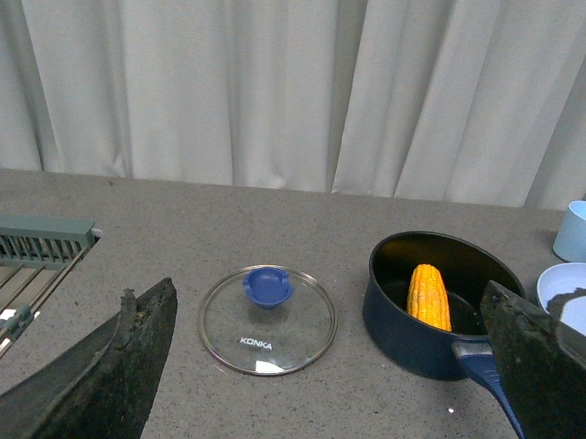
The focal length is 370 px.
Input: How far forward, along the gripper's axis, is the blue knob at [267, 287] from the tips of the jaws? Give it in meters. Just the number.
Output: 0.262
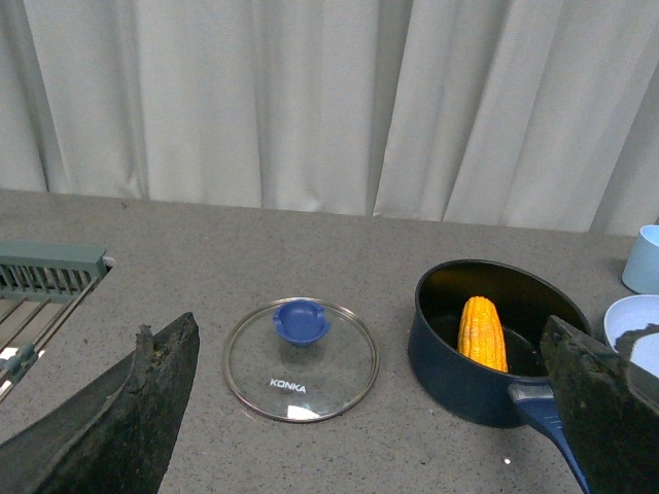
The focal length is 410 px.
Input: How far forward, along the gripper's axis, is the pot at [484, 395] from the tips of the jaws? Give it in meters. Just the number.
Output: 0.175
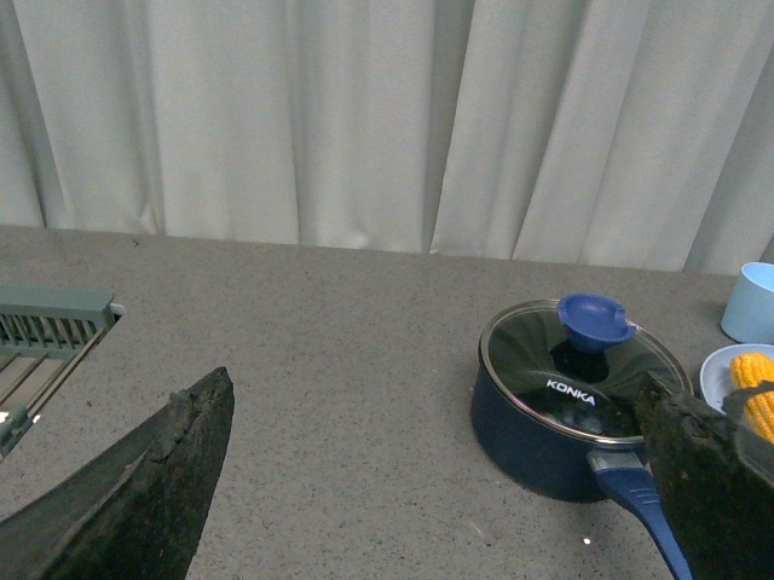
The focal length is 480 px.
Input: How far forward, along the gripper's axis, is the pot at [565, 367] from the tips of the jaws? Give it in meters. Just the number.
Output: 0.232
